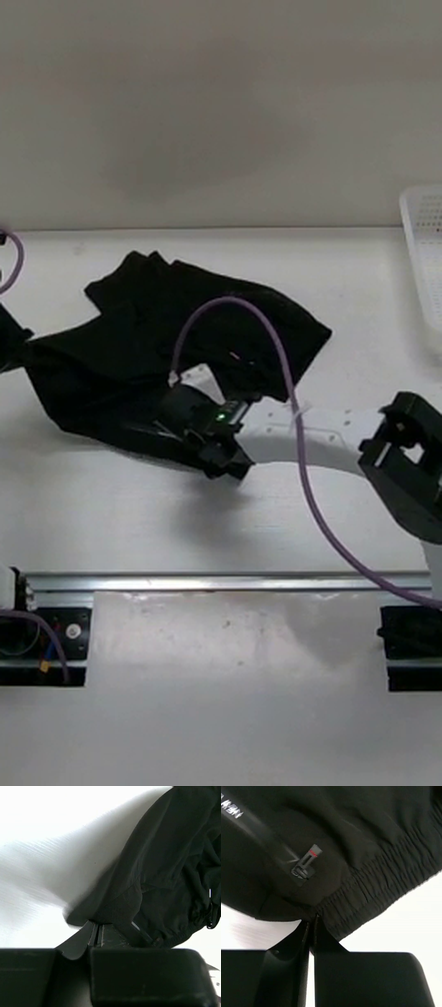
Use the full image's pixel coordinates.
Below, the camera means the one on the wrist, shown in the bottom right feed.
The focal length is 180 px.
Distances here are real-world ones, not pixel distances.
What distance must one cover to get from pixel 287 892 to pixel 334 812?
0.067 m

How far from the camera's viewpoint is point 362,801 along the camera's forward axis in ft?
0.412

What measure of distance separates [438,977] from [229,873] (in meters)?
0.256

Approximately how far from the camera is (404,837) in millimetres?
142

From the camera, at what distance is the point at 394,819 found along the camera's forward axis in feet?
0.448

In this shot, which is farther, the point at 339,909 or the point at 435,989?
the point at 435,989

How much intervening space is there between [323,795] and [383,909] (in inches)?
3.88

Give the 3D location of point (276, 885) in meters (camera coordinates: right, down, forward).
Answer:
(-0.041, -0.008, 0.133)

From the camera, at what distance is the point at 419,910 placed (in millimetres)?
177

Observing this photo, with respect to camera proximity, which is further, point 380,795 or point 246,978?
point 380,795

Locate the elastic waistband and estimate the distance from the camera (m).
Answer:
[390,878], 0.146 m

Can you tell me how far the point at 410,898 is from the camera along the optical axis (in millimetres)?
169

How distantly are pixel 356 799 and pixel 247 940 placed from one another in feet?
0.451

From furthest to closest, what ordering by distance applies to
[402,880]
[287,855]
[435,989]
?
[435,989]
[402,880]
[287,855]

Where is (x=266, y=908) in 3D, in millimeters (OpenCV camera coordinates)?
(-50, 9, 137)

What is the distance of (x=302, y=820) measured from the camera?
4.89 inches

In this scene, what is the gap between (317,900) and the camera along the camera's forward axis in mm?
142

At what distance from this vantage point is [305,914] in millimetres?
144
